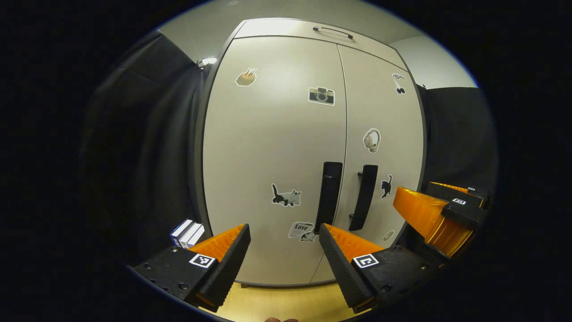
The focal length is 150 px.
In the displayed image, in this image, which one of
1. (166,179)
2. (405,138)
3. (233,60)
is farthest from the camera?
(166,179)

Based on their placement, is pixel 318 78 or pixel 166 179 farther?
pixel 166 179

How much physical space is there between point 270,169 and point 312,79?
0.193 meters

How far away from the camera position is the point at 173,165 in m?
0.605

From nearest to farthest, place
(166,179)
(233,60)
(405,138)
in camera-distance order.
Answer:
(233,60)
(405,138)
(166,179)

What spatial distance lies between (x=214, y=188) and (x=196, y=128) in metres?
0.123

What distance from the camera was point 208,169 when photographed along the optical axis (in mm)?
217

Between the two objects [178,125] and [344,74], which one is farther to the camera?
[178,125]

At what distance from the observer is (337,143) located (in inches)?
8.81

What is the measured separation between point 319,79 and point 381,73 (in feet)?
0.607

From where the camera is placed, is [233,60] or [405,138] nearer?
[233,60]

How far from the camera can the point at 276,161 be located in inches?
8.77

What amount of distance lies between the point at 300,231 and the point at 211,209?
0.176 m

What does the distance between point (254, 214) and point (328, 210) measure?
0.416ft

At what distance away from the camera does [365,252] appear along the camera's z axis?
0.074 meters

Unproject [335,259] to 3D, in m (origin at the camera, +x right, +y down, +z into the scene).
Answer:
(0.038, 0.083, 0.080)

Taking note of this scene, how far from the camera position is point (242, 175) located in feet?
0.731

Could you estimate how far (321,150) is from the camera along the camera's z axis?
224 millimetres

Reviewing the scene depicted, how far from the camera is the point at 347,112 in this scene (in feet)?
0.719

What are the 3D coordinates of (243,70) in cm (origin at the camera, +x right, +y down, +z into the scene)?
(-7.6, -19.3, 20.1)

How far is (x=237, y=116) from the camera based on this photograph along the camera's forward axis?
0.210 meters

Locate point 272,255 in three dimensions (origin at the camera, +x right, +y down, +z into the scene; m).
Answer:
(-0.029, 0.234, 0.259)

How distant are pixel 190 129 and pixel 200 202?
689mm
